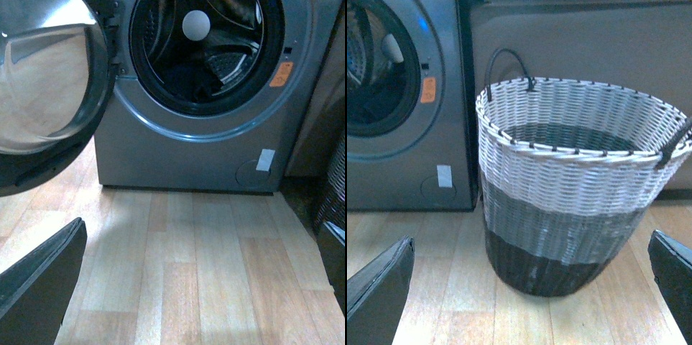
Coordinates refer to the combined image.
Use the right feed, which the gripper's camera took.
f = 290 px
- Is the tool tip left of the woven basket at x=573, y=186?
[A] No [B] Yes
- B
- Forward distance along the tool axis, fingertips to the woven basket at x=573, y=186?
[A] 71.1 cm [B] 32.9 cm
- B
